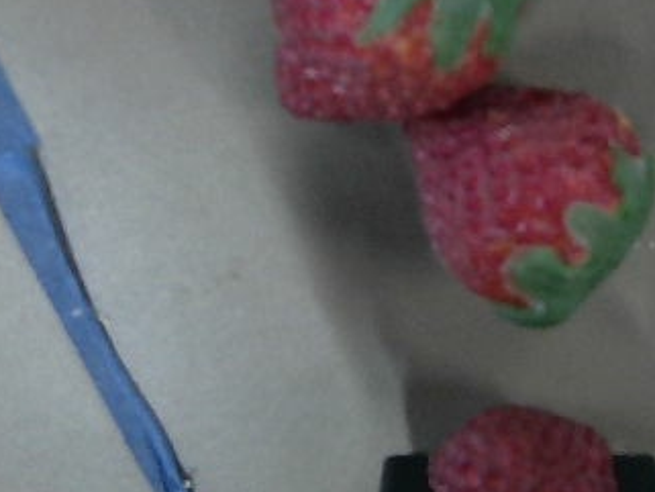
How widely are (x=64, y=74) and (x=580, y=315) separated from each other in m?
0.09

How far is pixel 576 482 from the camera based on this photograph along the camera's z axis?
140 millimetres

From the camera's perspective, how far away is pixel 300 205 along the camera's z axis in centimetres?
14.7

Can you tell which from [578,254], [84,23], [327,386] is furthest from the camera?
[327,386]

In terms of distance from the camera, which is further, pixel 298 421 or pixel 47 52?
pixel 298 421

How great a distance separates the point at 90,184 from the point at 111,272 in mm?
14

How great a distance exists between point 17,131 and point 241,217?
34mm

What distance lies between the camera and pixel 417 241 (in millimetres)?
149

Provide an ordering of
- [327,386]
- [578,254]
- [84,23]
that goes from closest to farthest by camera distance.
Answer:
[578,254] < [84,23] < [327,386]

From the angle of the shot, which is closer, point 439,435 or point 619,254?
point 619,254

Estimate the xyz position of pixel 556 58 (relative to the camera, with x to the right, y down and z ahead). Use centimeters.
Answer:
(3.4, -2.8, 13.7)

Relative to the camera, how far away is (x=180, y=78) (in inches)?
5.49

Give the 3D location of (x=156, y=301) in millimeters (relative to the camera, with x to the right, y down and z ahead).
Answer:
(-26, 8, 154)

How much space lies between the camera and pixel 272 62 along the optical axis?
0.14m

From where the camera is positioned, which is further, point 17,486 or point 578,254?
point 17,486

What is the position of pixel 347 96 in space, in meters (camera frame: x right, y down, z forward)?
(0.003, -0.019, 0.118)

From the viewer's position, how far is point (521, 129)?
11.8 cm

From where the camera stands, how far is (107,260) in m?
0.15

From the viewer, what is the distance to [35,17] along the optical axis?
13.7 centimetres

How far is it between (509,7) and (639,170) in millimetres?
28

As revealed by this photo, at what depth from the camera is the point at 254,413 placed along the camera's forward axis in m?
0.16

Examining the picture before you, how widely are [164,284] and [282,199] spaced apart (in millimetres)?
23

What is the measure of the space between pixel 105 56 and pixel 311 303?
49mm
